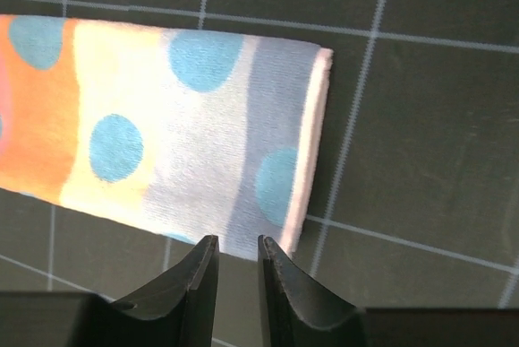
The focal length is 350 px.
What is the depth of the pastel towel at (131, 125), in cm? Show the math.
Physical size ≈ 12.2 cm
Edge pixels: (118, 222), (146, 27)
Size in pixels = sqrt((146 - 118)^2 + (222 - 27)^2) = 197 px
Distance = focal length * physical size / size in pixels = 350 * 12.2 / 197 = 21.7 cm
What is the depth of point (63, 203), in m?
0.240
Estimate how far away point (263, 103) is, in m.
0.193
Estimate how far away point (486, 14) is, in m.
0.172
